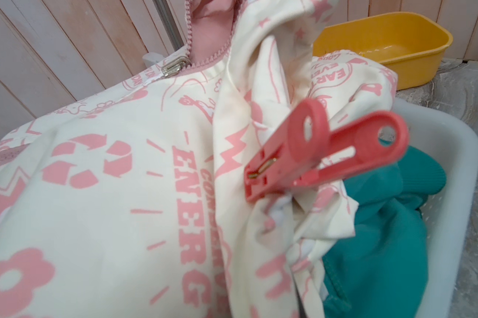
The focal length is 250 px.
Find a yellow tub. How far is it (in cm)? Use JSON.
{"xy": [401, 40], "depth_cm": 47.3}
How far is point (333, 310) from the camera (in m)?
0.12
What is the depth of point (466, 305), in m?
0.20
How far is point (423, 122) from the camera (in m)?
0.21
